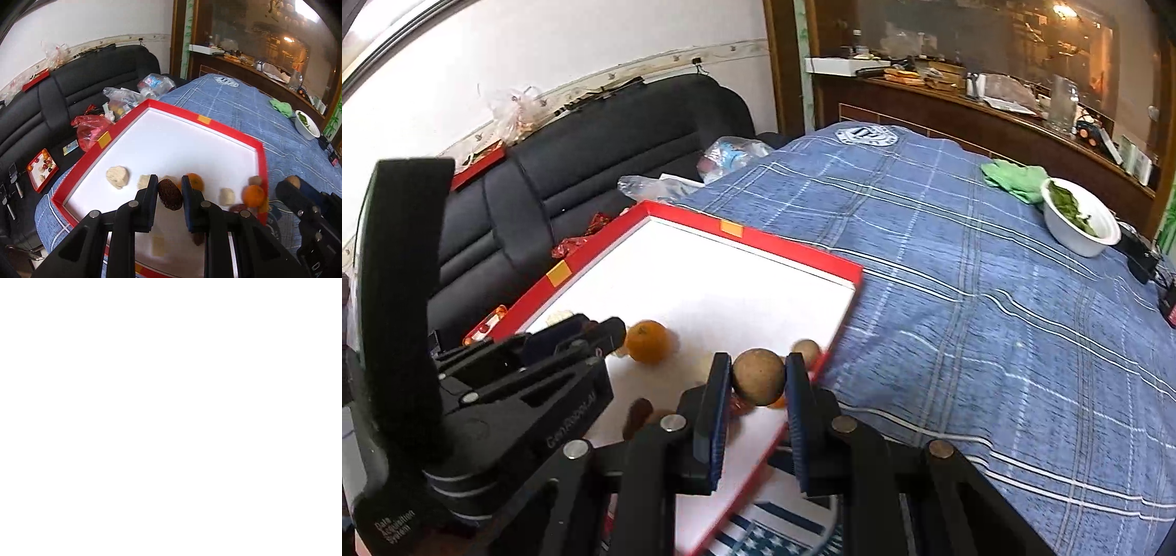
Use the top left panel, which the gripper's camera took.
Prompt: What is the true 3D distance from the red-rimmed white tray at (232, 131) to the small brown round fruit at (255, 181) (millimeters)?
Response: 99 millimeters

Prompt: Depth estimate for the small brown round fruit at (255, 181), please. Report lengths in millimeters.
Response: 161 millimeters

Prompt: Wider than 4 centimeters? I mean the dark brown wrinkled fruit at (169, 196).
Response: no

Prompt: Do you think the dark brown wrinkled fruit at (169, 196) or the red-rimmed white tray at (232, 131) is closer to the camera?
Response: the dark brown wrinkled fruit

